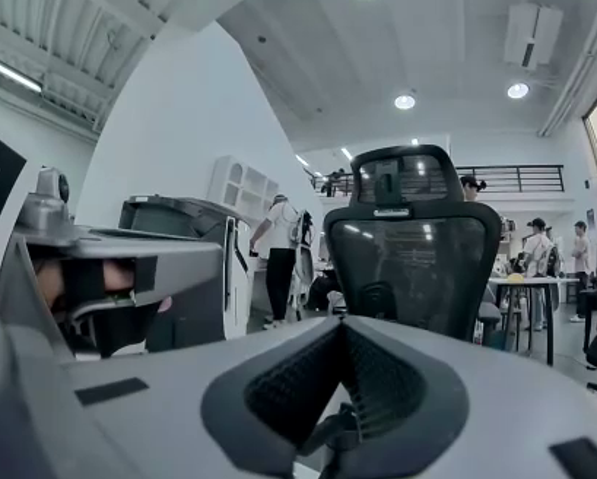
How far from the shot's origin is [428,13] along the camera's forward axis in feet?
8.442

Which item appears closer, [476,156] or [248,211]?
[248,211]

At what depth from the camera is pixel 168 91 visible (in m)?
1.450

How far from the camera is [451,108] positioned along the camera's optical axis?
4.619 m

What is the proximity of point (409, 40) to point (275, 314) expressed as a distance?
6.031 meters

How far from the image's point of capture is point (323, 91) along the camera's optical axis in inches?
223.40

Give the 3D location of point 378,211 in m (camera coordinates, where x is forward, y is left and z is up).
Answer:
(0.537, -0.206, 0.071)

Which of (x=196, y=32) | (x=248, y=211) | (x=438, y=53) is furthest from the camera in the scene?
(x=438, y=53)

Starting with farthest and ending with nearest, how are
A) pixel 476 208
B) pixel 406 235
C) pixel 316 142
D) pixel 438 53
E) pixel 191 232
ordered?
pixel 316 142 → pixel 438 53 → pixel 191 232 → pixel 406 235 → pixel 476 208

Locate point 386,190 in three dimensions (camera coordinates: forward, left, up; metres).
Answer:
(0.496, -0.211, 0.117)

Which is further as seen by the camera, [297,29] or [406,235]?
[297,29]

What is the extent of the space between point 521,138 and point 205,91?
7.805 m

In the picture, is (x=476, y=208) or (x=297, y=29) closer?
(x=476, y=208)

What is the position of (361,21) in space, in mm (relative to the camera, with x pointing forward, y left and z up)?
(3287, -1175, 4758)

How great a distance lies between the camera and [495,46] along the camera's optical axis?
2477 mm

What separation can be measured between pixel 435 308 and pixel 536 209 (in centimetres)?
680.0

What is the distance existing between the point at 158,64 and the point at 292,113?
6.585 m

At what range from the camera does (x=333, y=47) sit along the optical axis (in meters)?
4.150

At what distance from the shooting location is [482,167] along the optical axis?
14.975 feet

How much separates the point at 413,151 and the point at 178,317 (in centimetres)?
121.8

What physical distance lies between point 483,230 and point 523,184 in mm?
6865

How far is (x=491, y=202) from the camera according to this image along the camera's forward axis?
447.6 cm

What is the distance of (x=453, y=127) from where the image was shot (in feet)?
15.482
